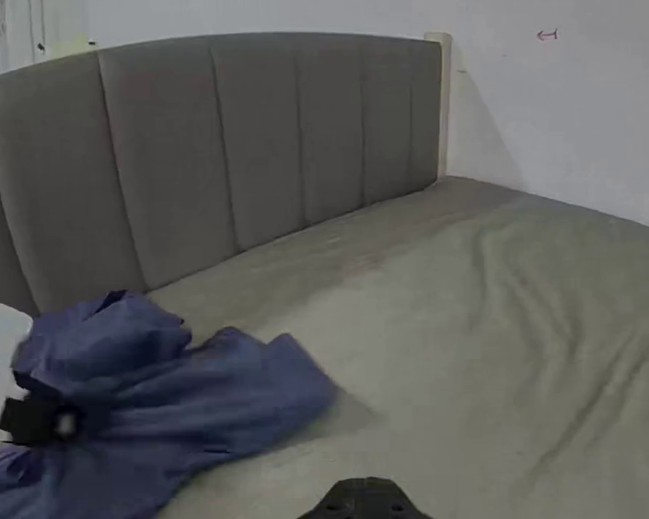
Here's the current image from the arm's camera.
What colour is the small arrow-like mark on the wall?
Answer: The small mark on the wall is red.
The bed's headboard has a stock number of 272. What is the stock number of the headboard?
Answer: The headboard's stock number is 272.
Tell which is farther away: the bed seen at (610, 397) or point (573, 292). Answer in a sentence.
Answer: The more distant is point (573, 292).
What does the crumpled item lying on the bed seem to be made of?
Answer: It seems to be made of soft fabric.
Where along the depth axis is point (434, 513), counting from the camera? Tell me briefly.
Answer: 25.3 centimetres, roughly.
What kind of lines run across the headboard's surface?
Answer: Vertical seams
